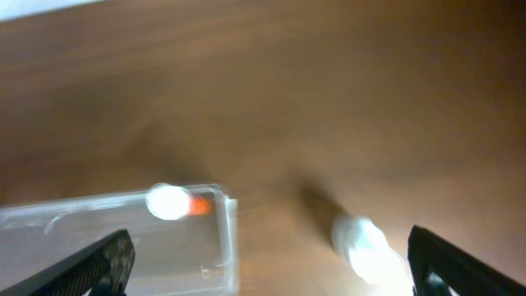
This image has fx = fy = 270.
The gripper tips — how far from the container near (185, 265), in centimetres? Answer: Measured from the fingertips, the container near (185, 265) is 35.2 centimeters away.
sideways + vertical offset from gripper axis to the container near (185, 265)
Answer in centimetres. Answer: The sideways and vertical offset from the gripper's axis to the container near (185, 265) is 11.4 centimeters to the left and 25.5 centimeters down.
